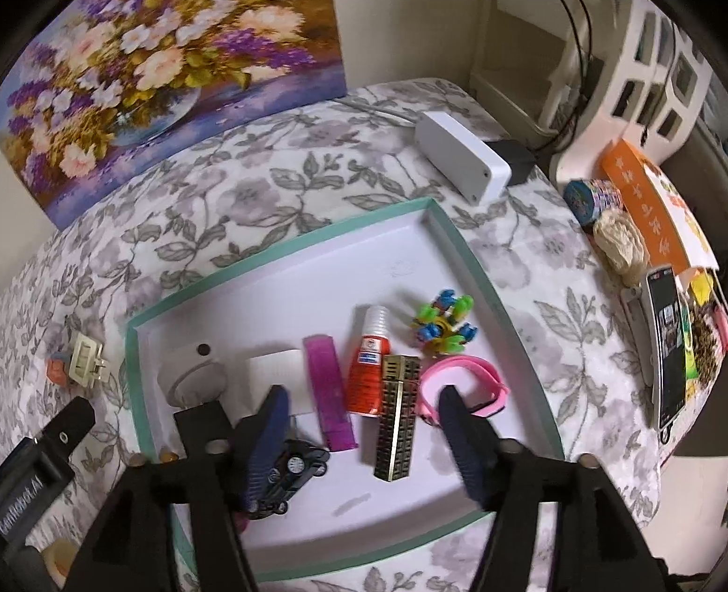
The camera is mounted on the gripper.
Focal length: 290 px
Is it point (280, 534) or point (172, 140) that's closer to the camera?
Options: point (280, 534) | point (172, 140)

point (280, 534)

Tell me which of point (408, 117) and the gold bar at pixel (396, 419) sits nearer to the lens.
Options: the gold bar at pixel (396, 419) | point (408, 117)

the gold bar at pixel (396, 419)

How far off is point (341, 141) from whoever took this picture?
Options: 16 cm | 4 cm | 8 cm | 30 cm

30 cm

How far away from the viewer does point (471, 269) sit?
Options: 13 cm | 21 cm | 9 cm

21 cm

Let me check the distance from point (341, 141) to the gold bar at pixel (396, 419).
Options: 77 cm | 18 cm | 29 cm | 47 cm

29 cm

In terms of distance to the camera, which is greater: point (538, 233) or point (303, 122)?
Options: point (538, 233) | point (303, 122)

point (303, 122)

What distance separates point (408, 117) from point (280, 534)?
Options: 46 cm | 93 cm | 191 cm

46 cm

